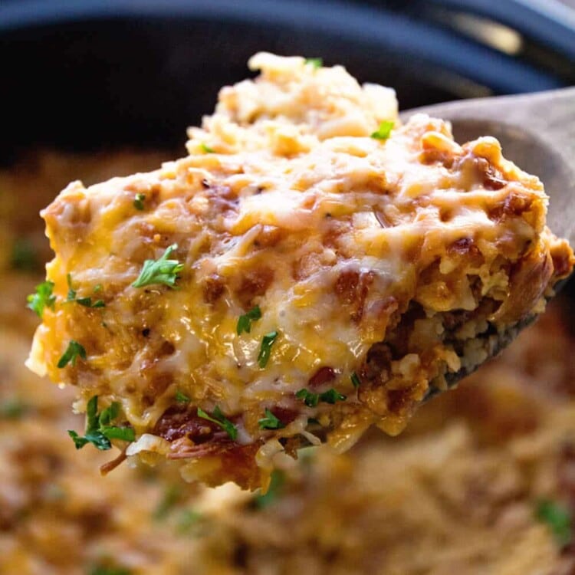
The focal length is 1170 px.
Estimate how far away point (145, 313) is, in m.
0.22
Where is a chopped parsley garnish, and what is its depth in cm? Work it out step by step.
Position in the image: (101, 427)
Edge pixels: (68, 433), (130, 427)
Size in the image = √((130 − 68)² + (433 − 427)²) = 62 px
Actual size ≈ 1.2 cm
Depth = focal length × actual size / size in the image = 1170 × 1.2 / 62 = 22.6 cm
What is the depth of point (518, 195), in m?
0.22
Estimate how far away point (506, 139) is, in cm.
27.6
